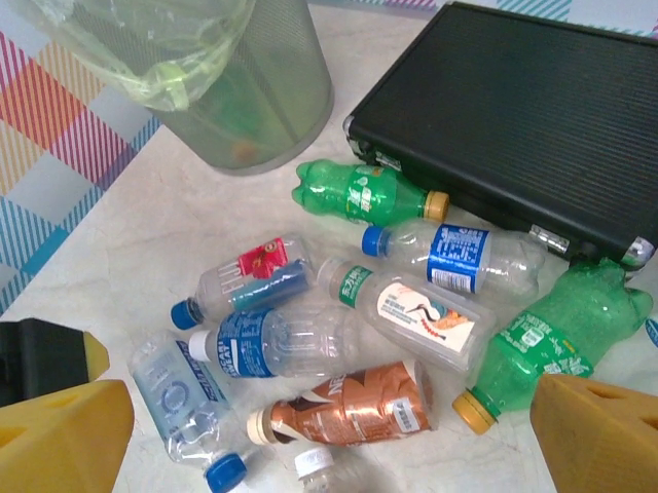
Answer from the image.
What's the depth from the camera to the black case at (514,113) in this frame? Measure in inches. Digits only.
14.5
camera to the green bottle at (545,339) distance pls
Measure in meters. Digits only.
0.283
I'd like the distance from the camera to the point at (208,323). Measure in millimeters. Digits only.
437
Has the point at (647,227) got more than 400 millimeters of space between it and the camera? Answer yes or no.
no
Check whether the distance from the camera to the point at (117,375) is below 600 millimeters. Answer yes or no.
yes
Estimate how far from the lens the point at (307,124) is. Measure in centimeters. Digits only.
49.6
